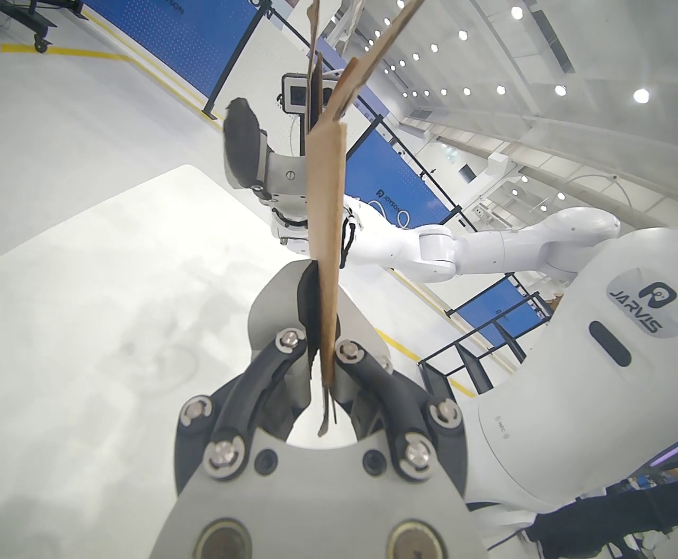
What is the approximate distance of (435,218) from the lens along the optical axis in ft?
10.64

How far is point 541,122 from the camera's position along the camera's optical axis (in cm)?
403.2

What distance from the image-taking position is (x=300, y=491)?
0.172 ft

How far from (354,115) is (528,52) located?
3.17m

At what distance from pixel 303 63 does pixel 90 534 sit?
10.606ft

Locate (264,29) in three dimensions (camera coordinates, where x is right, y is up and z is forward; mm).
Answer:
(-563, 2395, 2232)

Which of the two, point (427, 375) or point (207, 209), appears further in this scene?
point (427, 375)

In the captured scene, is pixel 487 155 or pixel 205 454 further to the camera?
pixel 487 155

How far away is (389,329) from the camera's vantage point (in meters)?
2.36

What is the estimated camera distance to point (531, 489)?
1.270 feet

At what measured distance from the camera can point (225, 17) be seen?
2.17 metres

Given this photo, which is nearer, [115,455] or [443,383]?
[115,455]

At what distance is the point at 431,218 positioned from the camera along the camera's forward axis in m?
3.24

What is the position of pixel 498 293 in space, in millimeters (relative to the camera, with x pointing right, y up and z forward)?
(2503, -134, 3549)

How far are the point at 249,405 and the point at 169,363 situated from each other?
0.30 m

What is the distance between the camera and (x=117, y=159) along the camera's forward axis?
1.33 meters

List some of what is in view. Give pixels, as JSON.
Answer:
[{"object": "carton", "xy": [326, 212]}]

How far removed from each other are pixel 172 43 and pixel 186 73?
27.3 centimetres
